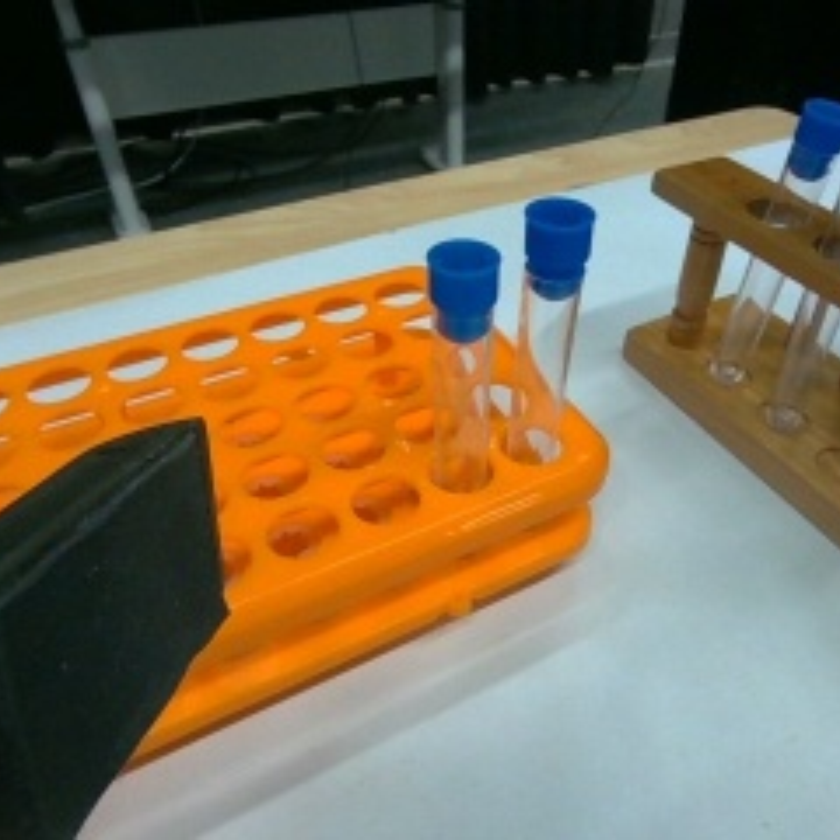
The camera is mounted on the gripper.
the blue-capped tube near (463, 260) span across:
1.4 cm
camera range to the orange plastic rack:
18.6 cm
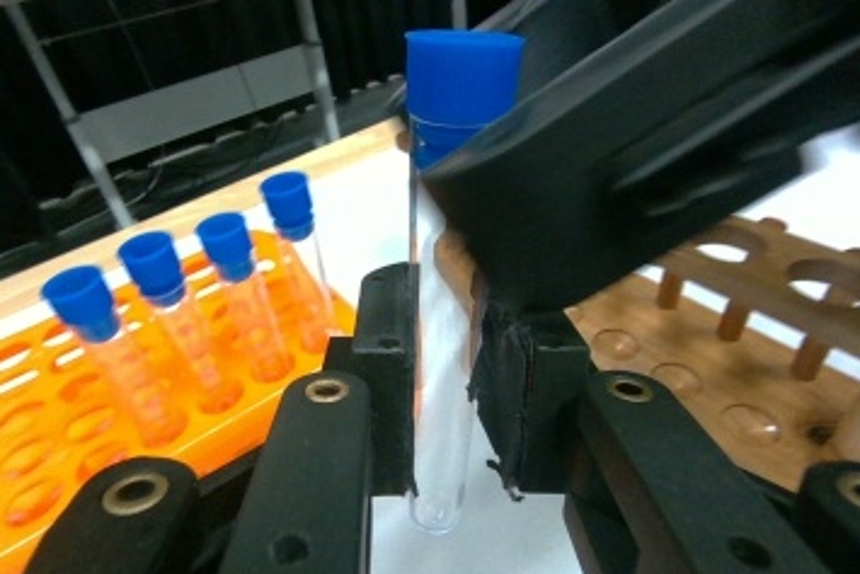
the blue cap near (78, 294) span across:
1.4 cm
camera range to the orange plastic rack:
20.4 cm
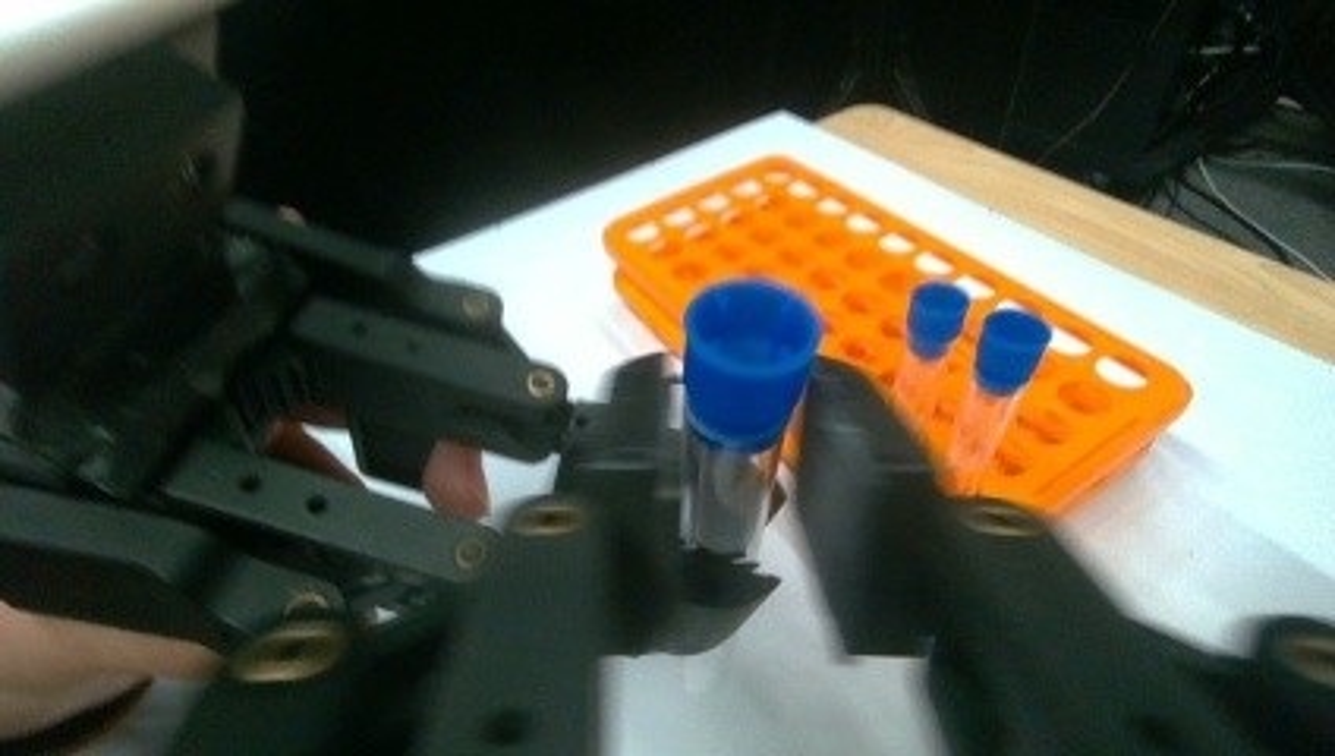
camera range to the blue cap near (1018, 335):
17.1 cm
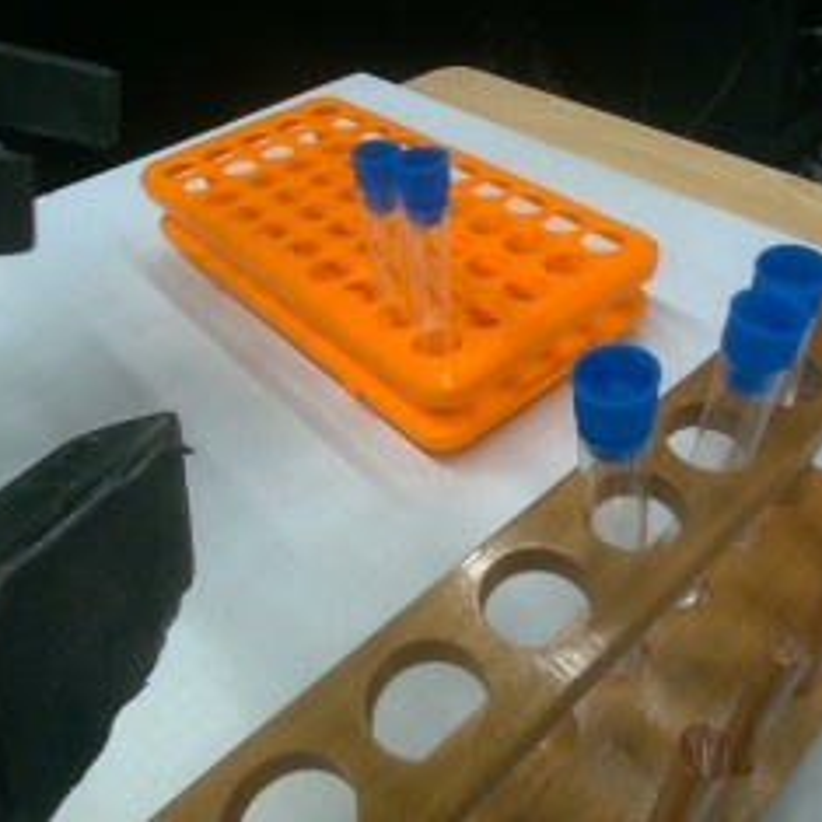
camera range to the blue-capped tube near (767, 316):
15.8 cm
